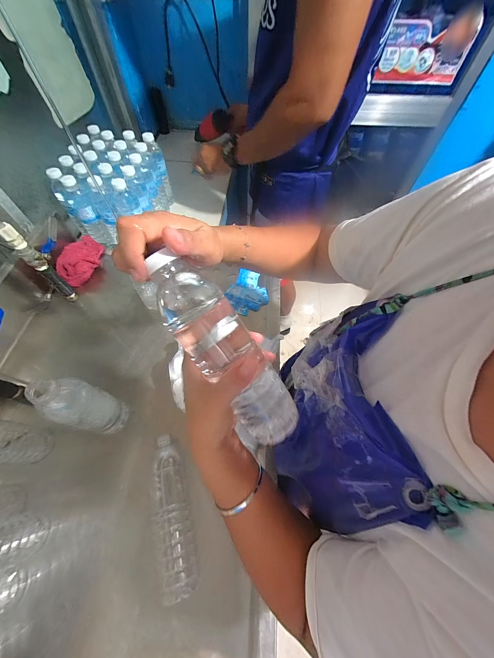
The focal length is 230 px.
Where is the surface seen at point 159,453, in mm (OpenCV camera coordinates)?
(-155, 220, 406)

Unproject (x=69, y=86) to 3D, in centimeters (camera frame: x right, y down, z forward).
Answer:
(-50.1, -68.3, 64.8)

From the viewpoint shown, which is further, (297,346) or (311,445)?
(297,346)

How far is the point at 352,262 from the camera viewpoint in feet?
0.99

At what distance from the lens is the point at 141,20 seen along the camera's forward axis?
0.80 m

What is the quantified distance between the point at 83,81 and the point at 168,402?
0.99 metres

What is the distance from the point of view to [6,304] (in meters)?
0.58

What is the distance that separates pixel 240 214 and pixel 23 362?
2.603ft

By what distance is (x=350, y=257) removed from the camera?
0.30 metres

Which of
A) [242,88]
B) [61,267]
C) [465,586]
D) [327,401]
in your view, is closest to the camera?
[465,586]

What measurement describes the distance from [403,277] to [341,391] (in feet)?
0.43

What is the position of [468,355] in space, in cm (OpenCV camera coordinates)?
(14.7, 1.7, 15.2)

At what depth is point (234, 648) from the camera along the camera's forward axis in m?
0.33

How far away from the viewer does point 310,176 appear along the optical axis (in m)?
0.68

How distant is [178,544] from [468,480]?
0.36 metres

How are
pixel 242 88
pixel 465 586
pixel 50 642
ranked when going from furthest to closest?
pixel 242 88 → pixel 50 642 → pixel 465 586

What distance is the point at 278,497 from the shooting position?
0.27 meters

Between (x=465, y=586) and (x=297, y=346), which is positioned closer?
(x=465, y=586)

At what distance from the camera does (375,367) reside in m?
0.22

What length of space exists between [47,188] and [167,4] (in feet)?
2.72

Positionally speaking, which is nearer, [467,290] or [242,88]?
[467,290]

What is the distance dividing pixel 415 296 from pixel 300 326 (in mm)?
1398

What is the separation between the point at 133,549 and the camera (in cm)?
37.1
